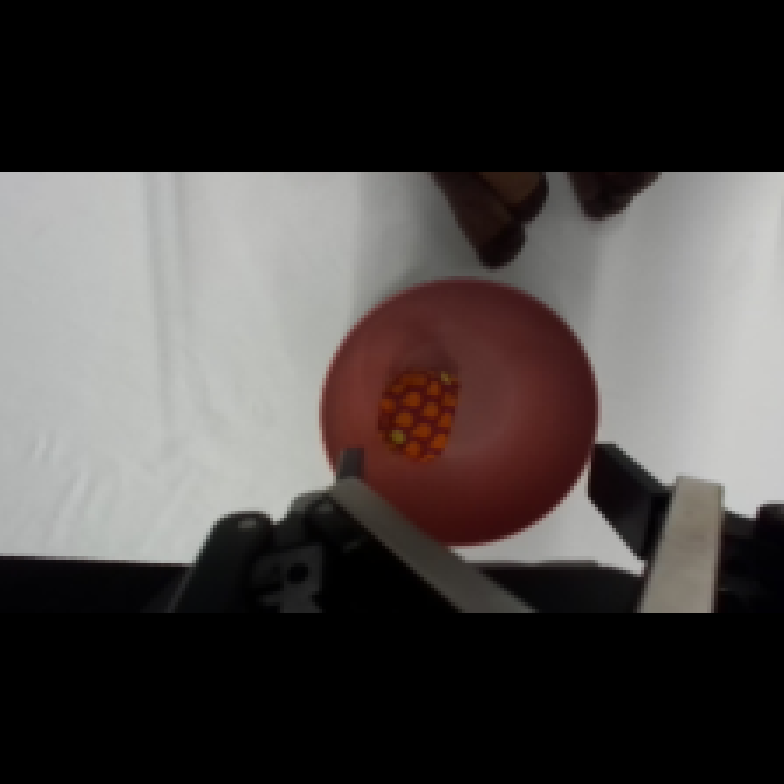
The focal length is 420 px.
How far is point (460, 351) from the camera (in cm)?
30.8
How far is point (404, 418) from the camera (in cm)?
29.9
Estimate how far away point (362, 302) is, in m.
0.31
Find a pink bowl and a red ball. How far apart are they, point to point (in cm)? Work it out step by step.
Pink bowl: pixel (526, 376), depth ≈ 30.2 cm
Red ball: pixel (418, 411), depth ≈ 29.8 cm
Offset in the image plane ≈ 8.1 cm
Depth offset = 30.2 − 29.8 = 0.4 cm
Distance = √(offset in the image plane² + depth offset²) = √(8.1² + 0.4²) = 8.1 cm
